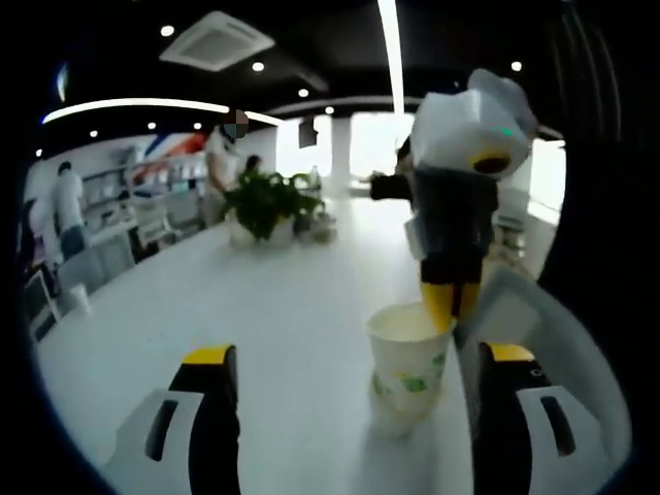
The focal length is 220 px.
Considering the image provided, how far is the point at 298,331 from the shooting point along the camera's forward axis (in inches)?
15.25

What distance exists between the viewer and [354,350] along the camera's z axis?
349mm

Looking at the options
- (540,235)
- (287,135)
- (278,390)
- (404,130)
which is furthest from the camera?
(287,135)

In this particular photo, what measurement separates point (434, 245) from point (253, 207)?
2.252 feet

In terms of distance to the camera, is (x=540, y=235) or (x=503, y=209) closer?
(x=540, y=235)

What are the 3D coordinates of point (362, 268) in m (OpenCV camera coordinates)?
(0.027, 0.045, 0.641)

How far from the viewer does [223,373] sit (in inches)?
2.75

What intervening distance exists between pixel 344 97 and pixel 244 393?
5129 millimetres

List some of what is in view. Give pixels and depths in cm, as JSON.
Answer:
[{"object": "white table", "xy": [279, 308], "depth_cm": 45.0}, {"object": "paper cup", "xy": [409, 361], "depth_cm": 13.5}]

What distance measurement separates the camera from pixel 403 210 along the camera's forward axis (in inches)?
58.09

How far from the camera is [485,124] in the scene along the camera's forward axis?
87 mm

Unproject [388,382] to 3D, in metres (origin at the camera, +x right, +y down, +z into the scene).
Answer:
(0.028, 0.102, 0.151)

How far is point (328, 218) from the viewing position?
0.85 meters

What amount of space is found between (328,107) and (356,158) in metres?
1.50

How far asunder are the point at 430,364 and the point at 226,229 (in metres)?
1.21

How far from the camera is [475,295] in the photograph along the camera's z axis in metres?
0.16

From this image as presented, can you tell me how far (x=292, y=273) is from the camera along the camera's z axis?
606mm

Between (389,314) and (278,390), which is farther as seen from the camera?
(278,390)
